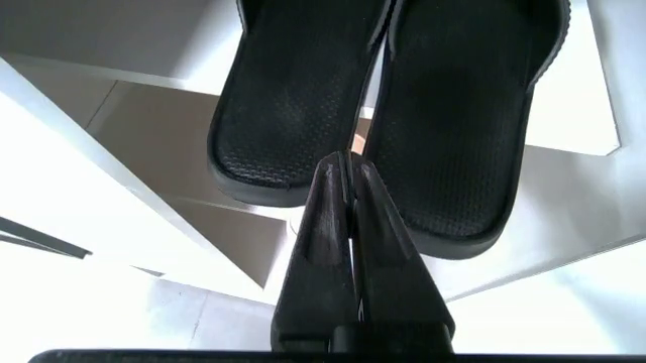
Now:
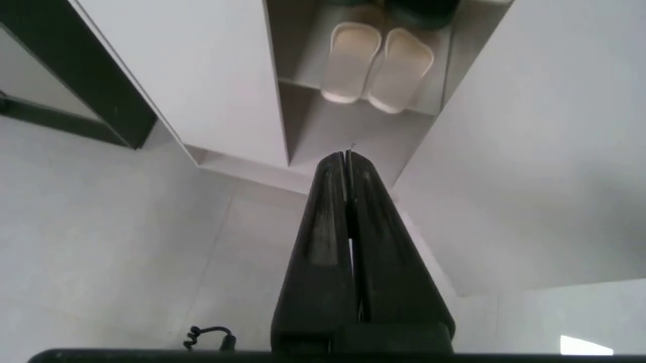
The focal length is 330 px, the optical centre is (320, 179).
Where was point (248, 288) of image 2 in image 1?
out of view
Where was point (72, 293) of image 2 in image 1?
out of view
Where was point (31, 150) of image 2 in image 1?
out of view
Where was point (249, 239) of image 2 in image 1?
out of view
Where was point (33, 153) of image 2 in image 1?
out of view
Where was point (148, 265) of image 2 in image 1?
out of view
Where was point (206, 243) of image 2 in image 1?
out of view
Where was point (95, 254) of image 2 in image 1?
out of view
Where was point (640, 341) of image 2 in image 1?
out of view
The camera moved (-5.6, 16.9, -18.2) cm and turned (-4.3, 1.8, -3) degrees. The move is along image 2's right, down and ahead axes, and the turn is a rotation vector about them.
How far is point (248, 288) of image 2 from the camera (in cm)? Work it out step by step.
In image 1: out of view, so can't triangulate
Depth by eye ≈ 85.2 cm
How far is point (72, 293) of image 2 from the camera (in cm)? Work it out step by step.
In image 1: out of view, so can't triangulate
Depth by eye ≈ 85.1 cm
